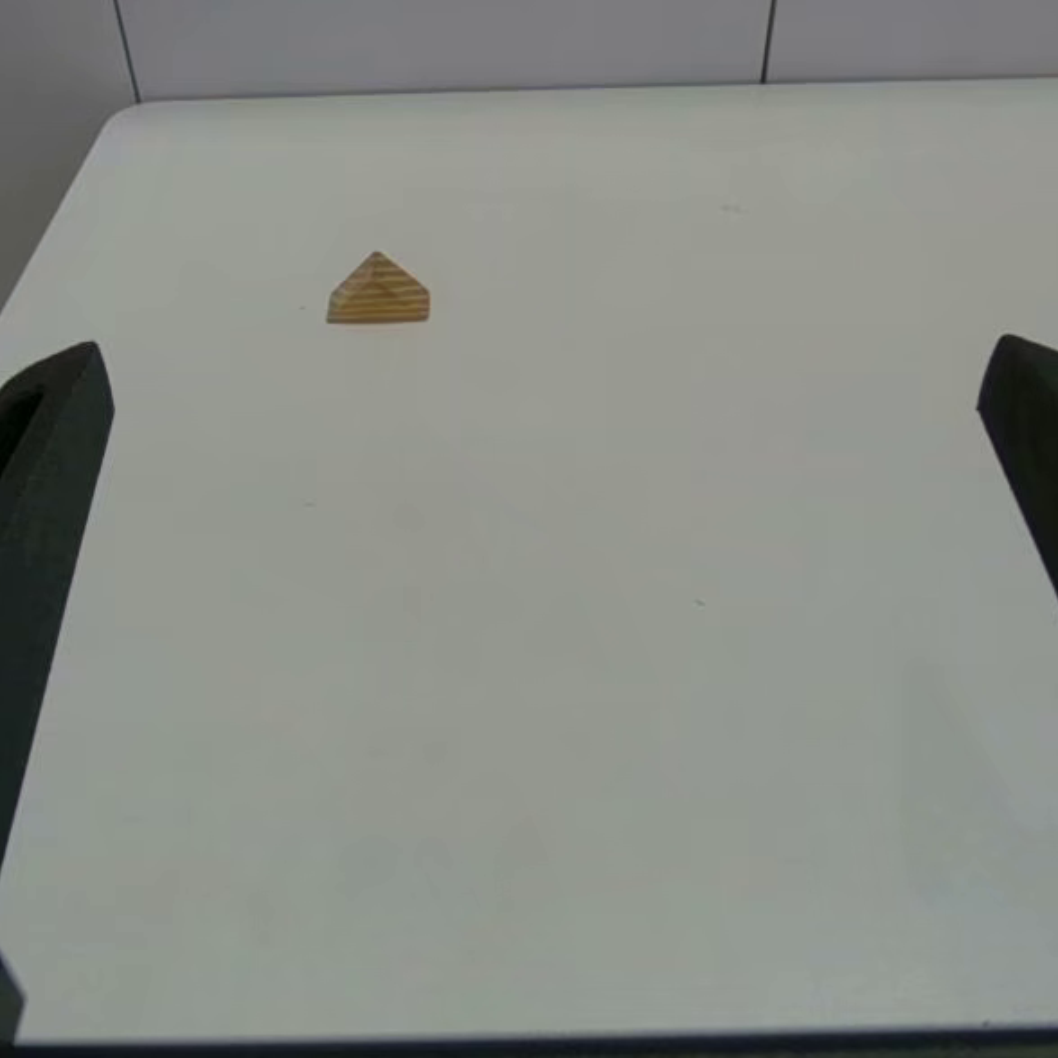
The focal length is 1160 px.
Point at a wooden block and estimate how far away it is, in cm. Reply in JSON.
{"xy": [376, 299], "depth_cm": 55.6}
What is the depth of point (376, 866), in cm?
34.1
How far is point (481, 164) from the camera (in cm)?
65.8
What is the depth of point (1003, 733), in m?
0.370
